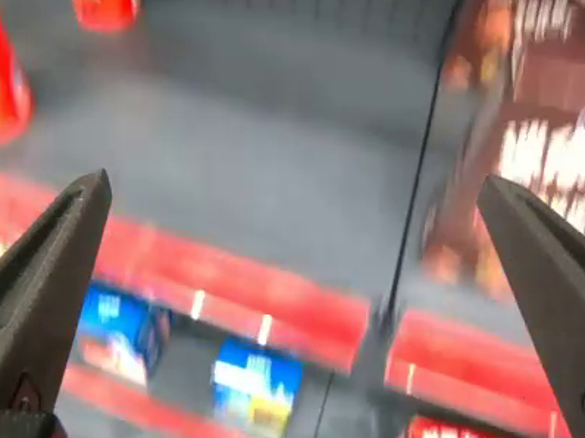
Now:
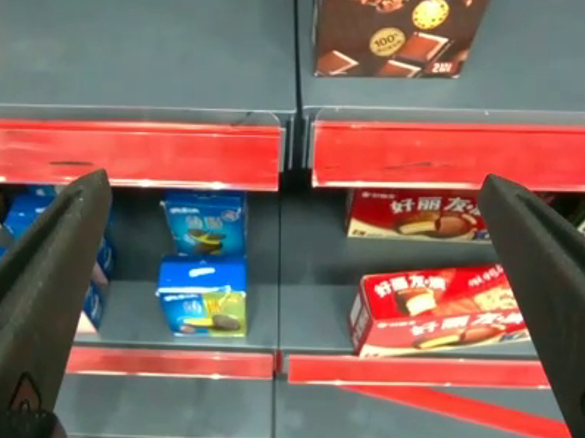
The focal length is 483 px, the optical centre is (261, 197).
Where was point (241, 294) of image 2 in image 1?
[290, 401]
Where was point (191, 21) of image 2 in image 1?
[318, 169]
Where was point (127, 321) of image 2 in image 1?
[177, 380]
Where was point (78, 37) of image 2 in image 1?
[216, 160]
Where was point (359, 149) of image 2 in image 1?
[443, 352]
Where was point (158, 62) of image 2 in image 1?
[278, 206]
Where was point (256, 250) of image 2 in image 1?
hidden
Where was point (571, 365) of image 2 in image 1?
on the gripper
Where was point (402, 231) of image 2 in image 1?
hidden
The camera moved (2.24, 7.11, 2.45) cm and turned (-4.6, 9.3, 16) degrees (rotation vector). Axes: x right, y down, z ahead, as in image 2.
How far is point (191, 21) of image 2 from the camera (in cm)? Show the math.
Same point in image 1: (318, 169)
Lens distortion: small
Without the rotation = (318, 169) rotated by (4.6, -9.3, -16) degrees = (225, 127)
Shift in y = 127 - 21 = 106 px
Pixels from centre = 127 - 197 = -70 px
Depth = (focal length * move down - pixels from centre * move ahead) / shift = (483 * 7.11 - (-70) * 2.45) / 106 = (3434.13 - (-171.5)) / 106 = 3605.63 / 106 = 34.0 cm
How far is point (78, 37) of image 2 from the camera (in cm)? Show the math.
Same point in image 1: (216, 160)
Lens distortion: small
Without the rotation = (216, 160) rotated by (4.6, -9.3, -16) degrees = (121, 145)
Shift in y = 145 - 37 = 108 px
Pixels from centre = 145 - 197 = -52 px
Depth = (focal length * move down - pixels from centre * move ahead) / shift = (483 * 7.11 - (-52) * 2.45) / 108 = (3434.13 - (-127.4)) / 108 = 3561.53 / 108 = 33.0 cm
